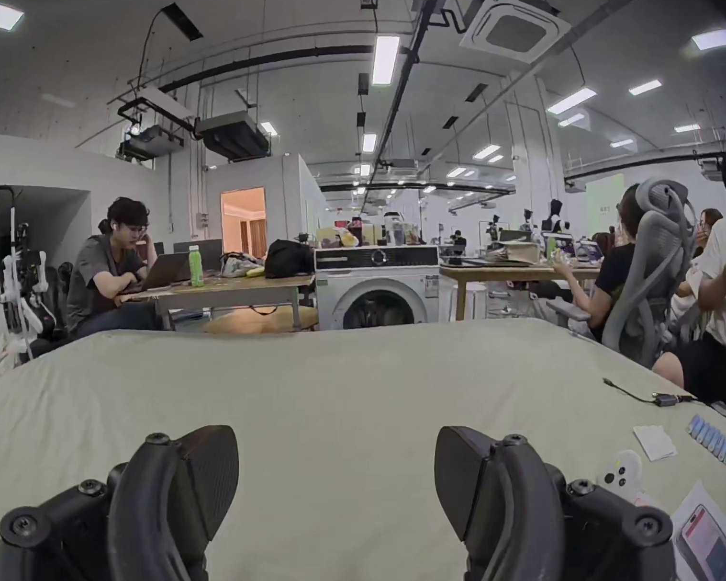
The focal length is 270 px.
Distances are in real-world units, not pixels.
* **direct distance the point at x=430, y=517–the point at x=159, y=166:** 23.0 feet.
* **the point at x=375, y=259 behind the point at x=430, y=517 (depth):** 3.3 feet.
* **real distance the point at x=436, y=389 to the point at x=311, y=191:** 23.1 feet.
